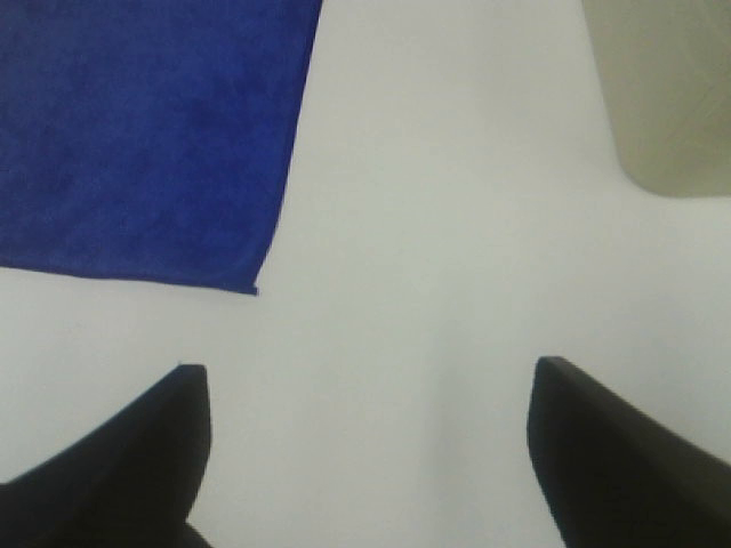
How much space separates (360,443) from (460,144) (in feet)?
0.608

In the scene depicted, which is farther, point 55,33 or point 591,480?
point 55,33

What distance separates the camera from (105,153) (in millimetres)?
360

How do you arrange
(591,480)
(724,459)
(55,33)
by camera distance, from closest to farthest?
(591,480)
(724,459)
(55,33)

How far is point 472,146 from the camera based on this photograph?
351mm

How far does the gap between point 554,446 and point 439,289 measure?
216mm

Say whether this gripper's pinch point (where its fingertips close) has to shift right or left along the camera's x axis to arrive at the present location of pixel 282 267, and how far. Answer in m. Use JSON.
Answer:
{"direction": "left", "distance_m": 0.049}

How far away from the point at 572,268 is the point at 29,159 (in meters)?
0.336

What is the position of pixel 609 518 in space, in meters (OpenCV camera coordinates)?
(0.037, 0.041, 0.088)

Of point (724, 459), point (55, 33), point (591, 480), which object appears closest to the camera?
point (591, 480)

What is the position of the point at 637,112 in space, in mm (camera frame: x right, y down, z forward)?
(147, -77, 311)

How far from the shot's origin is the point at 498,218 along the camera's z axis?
13.16 inches

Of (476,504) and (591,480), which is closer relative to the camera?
(591,480)

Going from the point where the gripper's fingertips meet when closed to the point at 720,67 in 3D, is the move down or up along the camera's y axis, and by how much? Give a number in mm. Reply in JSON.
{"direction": "up", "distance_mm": 106}

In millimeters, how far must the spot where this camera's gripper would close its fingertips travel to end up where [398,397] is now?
191

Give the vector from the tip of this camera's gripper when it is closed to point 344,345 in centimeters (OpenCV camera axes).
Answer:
(-1.2, 1.9, 19.5)

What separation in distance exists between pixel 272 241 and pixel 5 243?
0.523 feet

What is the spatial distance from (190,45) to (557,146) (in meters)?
0.247

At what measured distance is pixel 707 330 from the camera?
305 millimetres

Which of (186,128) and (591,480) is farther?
(186,128)

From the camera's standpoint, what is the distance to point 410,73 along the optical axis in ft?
1.216

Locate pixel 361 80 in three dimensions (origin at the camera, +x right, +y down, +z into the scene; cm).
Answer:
(-0.3, -11.3, 37.1)

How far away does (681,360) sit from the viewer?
30.1 centimetres

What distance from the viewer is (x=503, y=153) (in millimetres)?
348

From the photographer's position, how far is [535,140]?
0.350 metres

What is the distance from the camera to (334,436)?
30.1 centimetres

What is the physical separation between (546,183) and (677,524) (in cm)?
28.9
